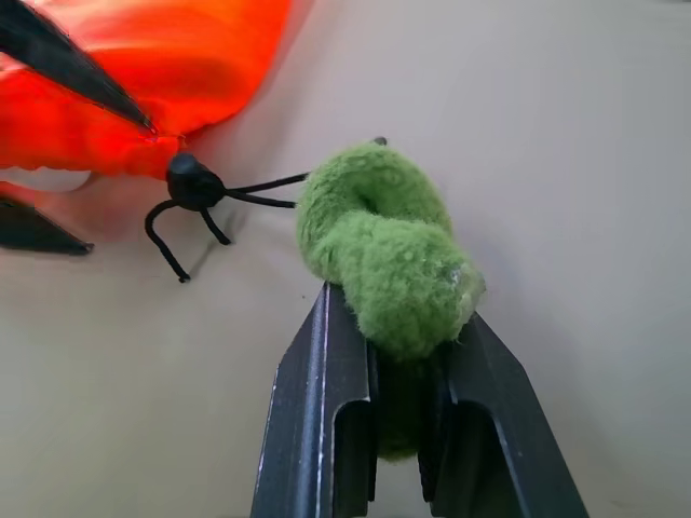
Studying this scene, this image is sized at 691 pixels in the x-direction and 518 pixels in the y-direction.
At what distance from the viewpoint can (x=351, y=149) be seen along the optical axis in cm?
9.1

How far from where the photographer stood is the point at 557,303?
112 mm

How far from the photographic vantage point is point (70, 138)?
0.150m

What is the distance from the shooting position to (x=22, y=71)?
5.56 inches

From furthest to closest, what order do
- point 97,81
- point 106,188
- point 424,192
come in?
1. point 106,188
2. point 97,81
3. point 424,192

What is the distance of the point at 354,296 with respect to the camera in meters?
0.069

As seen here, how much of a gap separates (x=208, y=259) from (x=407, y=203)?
80 mm

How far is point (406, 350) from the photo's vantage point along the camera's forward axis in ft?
0.211

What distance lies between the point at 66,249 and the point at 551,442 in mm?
143

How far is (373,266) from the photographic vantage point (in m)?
0.067

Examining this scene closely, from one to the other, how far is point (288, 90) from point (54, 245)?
0.375 feet

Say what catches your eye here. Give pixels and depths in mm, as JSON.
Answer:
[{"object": "fuzzy green tag", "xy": [383, 246], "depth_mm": 69}]

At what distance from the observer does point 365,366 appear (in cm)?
6.1

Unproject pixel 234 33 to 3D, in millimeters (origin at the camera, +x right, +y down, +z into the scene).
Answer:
(-49, -105, 197)

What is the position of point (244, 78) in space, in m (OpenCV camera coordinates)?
(-0.043, -0.081, 0.191)

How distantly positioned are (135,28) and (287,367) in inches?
6.72

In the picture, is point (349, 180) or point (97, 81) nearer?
point (349, 180)

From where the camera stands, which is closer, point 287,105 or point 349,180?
point 349,180
